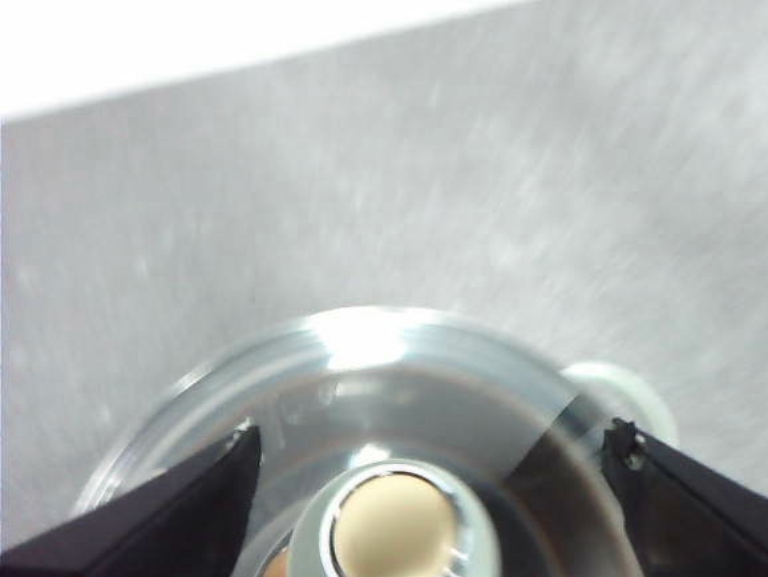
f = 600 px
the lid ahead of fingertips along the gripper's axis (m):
0.151
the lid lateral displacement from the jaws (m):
left: 0.010
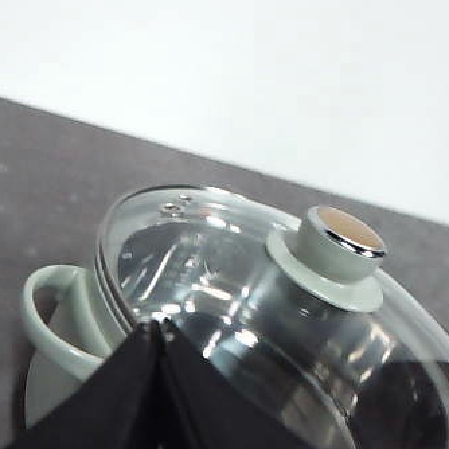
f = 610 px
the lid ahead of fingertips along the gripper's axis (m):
0.178
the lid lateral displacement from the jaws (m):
right: 0.070
